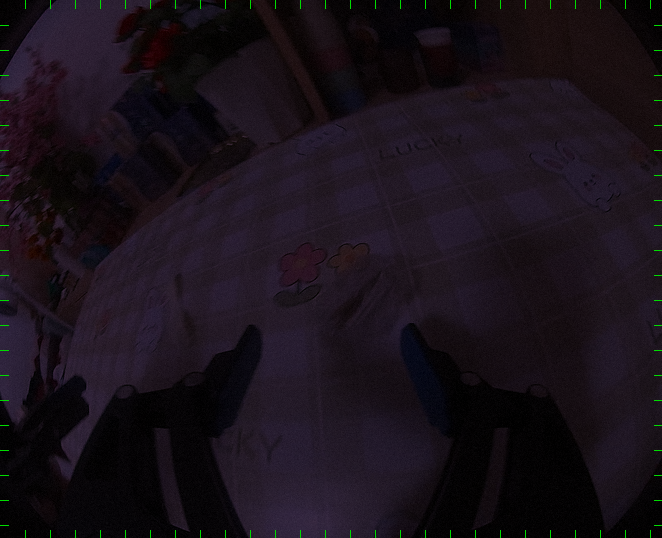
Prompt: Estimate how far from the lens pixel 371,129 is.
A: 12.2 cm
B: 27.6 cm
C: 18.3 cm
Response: B

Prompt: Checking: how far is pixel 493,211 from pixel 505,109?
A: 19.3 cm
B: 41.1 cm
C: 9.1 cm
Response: A

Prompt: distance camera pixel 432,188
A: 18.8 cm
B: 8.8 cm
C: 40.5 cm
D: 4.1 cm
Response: A

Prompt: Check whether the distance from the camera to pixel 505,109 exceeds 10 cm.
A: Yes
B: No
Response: A

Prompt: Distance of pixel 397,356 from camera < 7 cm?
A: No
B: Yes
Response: A

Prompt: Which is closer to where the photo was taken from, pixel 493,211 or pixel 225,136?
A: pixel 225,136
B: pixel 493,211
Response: B

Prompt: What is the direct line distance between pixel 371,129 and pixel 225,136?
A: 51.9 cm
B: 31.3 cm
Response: A

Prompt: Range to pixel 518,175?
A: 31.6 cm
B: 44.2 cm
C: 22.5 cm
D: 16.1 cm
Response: D

